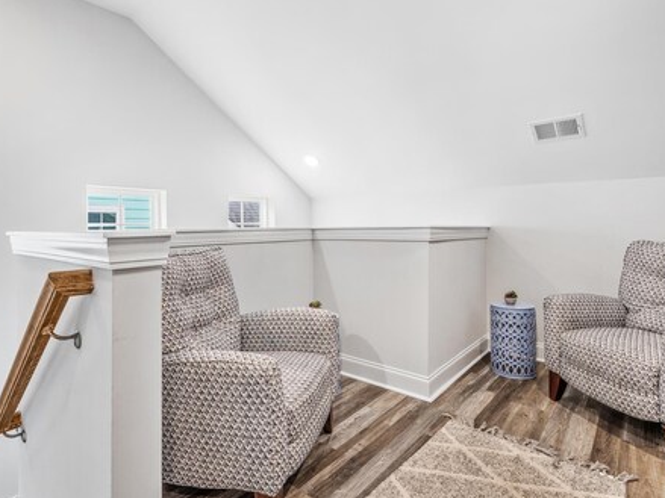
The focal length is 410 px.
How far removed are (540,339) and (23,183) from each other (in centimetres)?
384

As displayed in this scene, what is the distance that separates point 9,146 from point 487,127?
10.4ft

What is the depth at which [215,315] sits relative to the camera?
2.06m

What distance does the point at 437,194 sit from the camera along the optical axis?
12.4 ft

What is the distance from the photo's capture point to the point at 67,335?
1.32 meters

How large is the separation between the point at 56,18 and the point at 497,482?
376 centimetres

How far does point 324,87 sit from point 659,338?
272 cm

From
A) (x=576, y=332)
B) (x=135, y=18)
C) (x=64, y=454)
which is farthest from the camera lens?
(x=135, y=18)

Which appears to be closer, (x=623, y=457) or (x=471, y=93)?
(x=623, y=457)

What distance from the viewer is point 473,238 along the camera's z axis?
10.6ft

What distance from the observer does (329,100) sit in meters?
3.21

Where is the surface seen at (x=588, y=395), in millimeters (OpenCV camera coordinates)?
(1492, 846, 2394)

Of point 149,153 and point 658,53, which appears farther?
point 149,153

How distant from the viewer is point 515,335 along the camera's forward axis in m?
2.92

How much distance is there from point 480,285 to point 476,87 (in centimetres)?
162

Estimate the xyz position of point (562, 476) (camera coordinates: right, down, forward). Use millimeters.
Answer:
(1031, 1006, 1865)

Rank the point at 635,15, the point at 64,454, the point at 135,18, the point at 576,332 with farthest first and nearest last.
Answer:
the point at 135,18, the point at 576,332, the point at 635,15, the point at 64,454

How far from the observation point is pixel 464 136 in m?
3.08

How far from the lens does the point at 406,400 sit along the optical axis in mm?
2685

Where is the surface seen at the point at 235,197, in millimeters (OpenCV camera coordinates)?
(-944, -518, 4004)

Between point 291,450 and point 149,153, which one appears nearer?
point 291,450

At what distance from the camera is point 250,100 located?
3530 millimetres

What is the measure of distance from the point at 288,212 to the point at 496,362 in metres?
2.58
